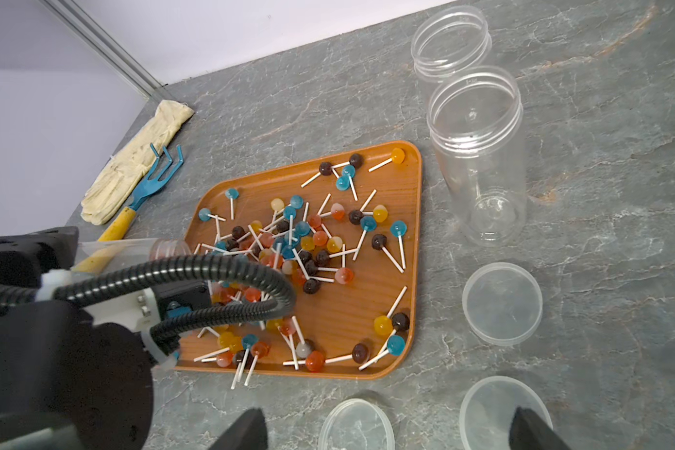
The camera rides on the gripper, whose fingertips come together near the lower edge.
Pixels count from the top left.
<question>How much does the wrist need to advance for the fingertips to be even with the jar seen at 475,105?</question>
<answer>approx. 14.0 centimeters</answer>
<question>Along the line the hand is pointing, how far ahead of the fingertips does the orange tray seen at 339,312 lie?</question>
<answer>approx. 17.2 centimeters</answer>
<question>How far laterally do the gripper fingers have to travel to be aligned with the jar seen at 475,105?</question>
<answer>5.0 centimeters to the right</answer>
<question>Based on this wrist cam shot, is the orange tray seen at 339,312 left of where the TCP is now?</question>
<answer>yes</answer>
